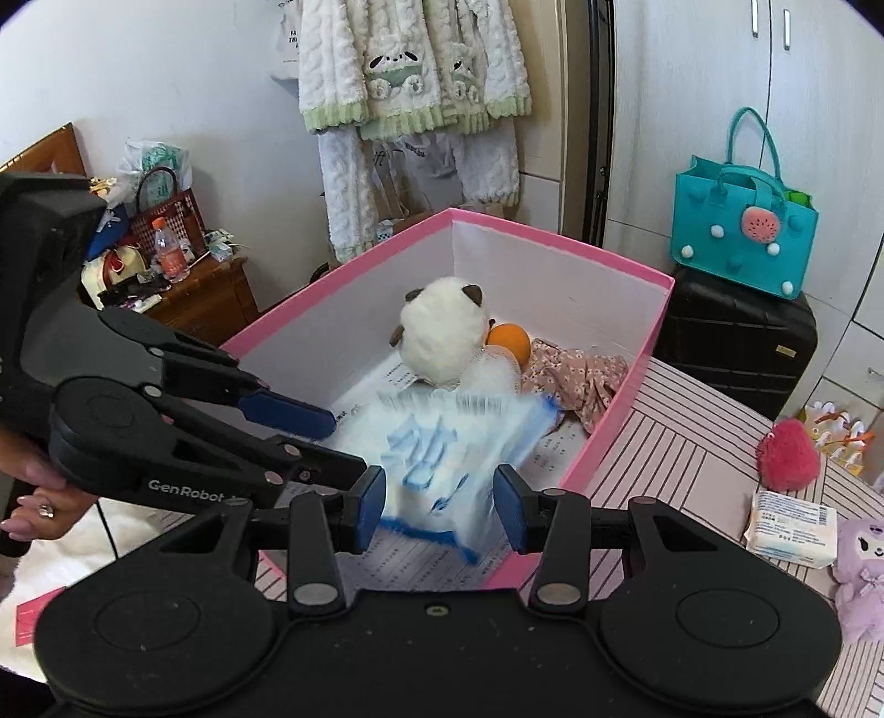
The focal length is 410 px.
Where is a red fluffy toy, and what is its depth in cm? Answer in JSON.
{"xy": [787, 457], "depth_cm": 22.0}
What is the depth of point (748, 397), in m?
0.704
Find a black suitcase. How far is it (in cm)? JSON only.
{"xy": [747, 342], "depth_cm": 64.2}
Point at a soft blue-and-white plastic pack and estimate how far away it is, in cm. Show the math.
Pixel: (440, 444)
Edge pixels: (401, 530), (460, 391)
Size in the image = √((460 − 401)² + (530 − 391)²) = 151 px
True size ≈ 6.8 cm
Distance from the camera = focal length × true size ÷ size in the image = 410 × 6.8 ÷ 151 = 18.5 cm
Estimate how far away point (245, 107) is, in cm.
99.2
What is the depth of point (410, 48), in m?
0.638
